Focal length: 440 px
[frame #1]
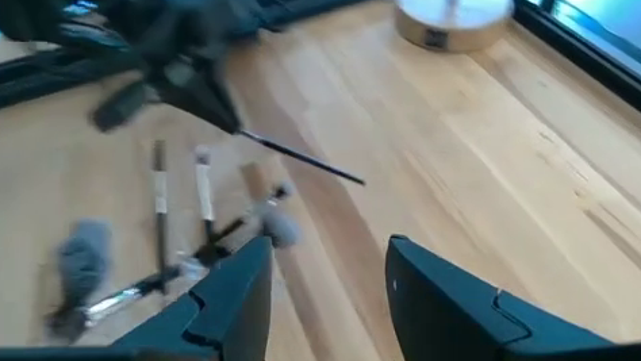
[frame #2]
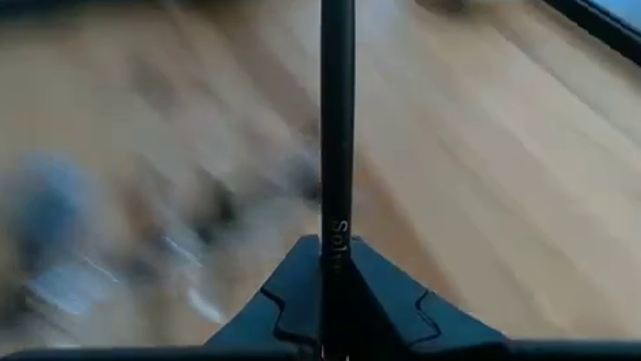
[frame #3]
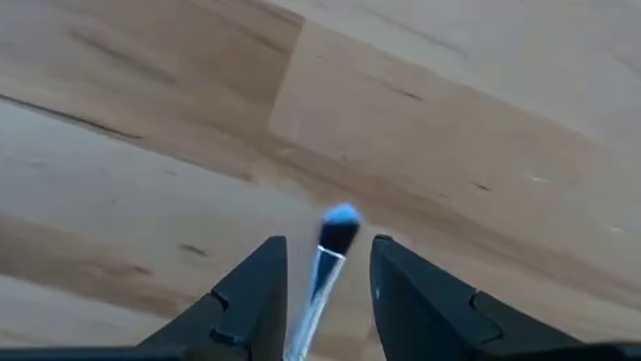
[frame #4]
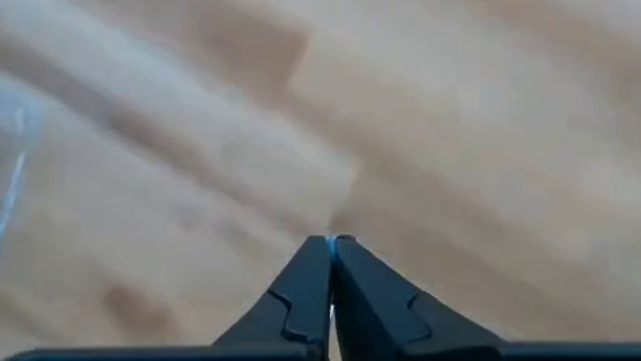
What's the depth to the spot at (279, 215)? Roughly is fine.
19 centimeters
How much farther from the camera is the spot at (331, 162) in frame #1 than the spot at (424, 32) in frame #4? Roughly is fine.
24 centimeters
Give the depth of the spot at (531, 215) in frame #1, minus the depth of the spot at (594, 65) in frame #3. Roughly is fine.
27 centimeters
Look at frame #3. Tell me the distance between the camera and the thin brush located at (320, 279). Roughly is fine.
13 centimeters
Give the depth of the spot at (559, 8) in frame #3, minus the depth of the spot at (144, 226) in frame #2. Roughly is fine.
-17 centimeters
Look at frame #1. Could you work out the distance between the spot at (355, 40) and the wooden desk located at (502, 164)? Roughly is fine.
25 centimeters
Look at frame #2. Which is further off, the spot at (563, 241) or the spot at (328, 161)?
The spot at (563, 241)
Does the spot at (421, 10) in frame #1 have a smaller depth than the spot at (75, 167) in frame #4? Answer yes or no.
No
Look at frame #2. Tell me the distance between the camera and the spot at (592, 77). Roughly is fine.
44 centimeters
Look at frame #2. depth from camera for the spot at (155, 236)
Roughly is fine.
29 centimeters
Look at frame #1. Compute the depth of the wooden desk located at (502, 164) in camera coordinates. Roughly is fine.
44 centimeters
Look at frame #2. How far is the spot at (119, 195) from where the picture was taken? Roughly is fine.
30 centimeters
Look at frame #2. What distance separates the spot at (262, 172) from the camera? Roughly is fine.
33 centimeters
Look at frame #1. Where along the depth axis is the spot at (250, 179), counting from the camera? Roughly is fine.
43 centimeters
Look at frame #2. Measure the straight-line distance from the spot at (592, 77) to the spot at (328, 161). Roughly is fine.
45 centimeters
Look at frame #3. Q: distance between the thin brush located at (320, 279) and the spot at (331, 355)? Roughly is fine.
3 centimeters
